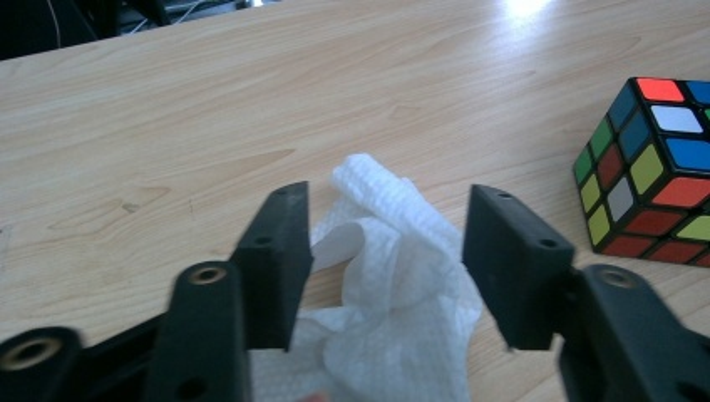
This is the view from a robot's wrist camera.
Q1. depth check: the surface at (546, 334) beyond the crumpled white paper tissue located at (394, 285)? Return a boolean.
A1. False

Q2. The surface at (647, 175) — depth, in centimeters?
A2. 13.5 cm.

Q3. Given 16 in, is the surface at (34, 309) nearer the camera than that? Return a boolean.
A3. True

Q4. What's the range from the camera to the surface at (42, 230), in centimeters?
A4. 18.8 cm.

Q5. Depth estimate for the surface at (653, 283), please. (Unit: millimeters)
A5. 156 mm.

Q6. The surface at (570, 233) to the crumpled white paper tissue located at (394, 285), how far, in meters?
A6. 0.106 m.

